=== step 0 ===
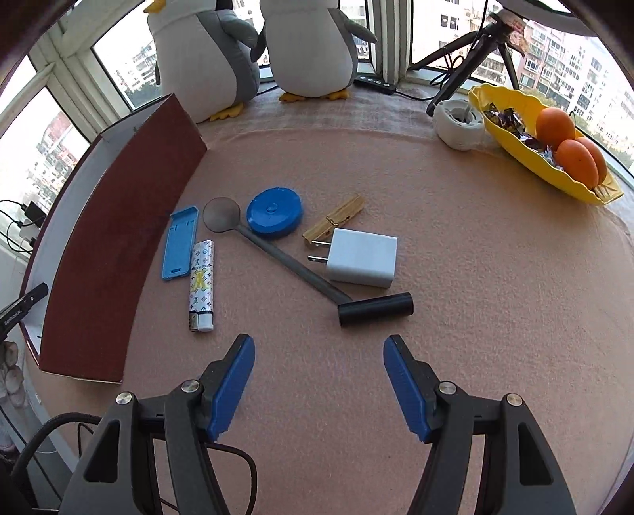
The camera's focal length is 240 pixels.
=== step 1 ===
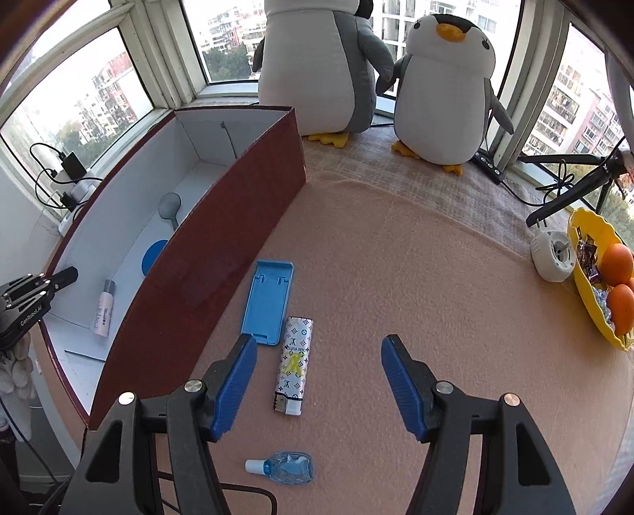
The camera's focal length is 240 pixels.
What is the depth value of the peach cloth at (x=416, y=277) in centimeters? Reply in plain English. The camera is 22.1 centimetres from the peach cloth at (x=416, y=277).
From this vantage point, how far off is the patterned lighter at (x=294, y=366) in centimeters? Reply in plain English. It's about 18.6 centimetres away.
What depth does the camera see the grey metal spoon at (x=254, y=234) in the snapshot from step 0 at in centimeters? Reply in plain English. The depth is 20.5 centimetres.
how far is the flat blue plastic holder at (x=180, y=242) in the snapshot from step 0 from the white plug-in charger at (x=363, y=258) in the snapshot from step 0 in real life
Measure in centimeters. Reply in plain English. I get 18.0 centimetres.
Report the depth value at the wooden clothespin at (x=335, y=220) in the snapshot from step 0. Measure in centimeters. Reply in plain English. Approximately 19.2 centimetres.
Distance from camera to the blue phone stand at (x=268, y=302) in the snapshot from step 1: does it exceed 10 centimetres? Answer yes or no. Yes
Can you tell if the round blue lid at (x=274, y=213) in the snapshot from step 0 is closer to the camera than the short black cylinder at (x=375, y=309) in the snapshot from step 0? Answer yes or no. No
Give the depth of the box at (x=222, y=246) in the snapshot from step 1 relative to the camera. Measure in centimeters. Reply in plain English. Approximately 18.2 centimetres.
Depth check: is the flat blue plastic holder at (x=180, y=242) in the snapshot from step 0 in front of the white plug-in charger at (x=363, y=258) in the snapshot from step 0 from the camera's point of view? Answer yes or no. No
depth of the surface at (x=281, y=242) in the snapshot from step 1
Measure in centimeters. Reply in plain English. The camera is 24.7 centimetres from the surface at (x=281, y=242) in the snapshot from step 1.
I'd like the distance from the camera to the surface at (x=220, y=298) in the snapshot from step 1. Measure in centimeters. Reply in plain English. I'd say 20.6 centimetres.
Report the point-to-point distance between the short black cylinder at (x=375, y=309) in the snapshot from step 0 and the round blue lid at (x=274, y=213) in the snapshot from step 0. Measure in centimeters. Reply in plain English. Roughly 11.5 centimetres.
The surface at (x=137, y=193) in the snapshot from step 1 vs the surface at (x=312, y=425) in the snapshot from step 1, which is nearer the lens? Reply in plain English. That's the surface at (x=312, y=425) in the snapshot from step 1.
